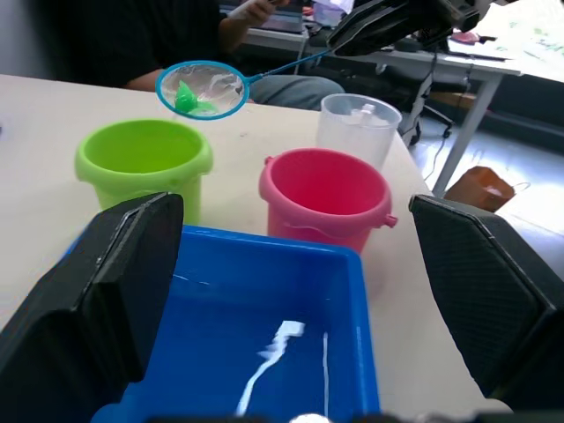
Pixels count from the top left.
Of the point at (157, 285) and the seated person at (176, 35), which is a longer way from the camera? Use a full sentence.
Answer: From the camera's viewpoint, the farther of the point at (157, 285) and the seated person at (176, 35) is the seated person at (176, 35).
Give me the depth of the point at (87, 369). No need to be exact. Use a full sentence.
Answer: Judging by eye, the point at (87, 369) is 62 millimeters from the camera.
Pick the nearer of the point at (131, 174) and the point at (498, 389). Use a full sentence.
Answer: Of the point at (131, 174) and the point at (498, 389), the one in front from the camera's view is the point at (498, 389).
